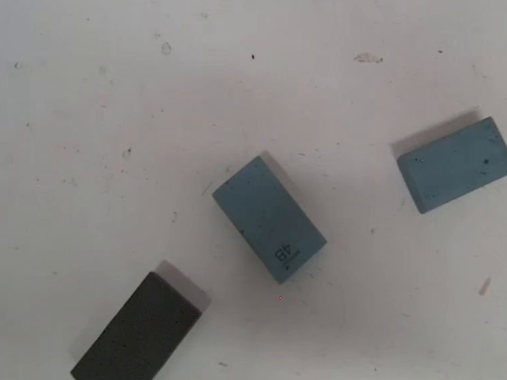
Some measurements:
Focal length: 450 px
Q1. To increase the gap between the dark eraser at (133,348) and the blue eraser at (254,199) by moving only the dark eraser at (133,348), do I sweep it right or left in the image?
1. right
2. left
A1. 2.

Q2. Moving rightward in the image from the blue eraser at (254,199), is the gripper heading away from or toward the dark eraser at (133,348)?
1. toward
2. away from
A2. 2.

